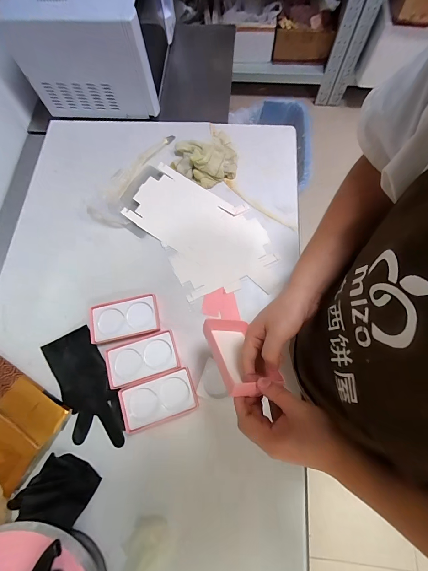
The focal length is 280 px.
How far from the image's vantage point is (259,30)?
53.53 inches

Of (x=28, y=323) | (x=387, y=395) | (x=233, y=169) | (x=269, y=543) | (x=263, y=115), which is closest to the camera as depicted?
(x=387, y=395)

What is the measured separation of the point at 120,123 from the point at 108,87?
0.098 metres

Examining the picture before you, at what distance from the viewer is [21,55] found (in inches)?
26.10

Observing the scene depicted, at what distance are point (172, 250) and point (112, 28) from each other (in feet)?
1.632

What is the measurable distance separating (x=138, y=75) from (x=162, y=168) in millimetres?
240

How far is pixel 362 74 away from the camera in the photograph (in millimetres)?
1420

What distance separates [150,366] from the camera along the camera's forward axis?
0.583 metres

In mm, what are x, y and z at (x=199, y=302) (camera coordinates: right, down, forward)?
(-33, 37, 633)

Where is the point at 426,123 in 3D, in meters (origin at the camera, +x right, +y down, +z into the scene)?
(0.180, -0.138, 0.228)

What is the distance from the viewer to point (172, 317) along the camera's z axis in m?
0.627

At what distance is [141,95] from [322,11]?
125.4 cm

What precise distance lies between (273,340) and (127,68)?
74.9cm

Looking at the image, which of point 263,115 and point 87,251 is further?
point 263,115

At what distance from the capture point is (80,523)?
51.8 centimetres

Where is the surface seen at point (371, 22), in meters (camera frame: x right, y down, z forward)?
(0.732, -1.224, 1.242)

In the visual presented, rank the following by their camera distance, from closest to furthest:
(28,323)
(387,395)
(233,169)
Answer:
(387,395)
(28,323)
(233,169)

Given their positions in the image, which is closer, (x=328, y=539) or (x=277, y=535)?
(x=277, y=535)

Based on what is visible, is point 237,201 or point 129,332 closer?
point 129,332

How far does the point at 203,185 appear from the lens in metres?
0.713

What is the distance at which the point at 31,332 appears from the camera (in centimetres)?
63.5

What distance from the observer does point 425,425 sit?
21.5cm

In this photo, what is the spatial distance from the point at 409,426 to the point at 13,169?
3.702ft
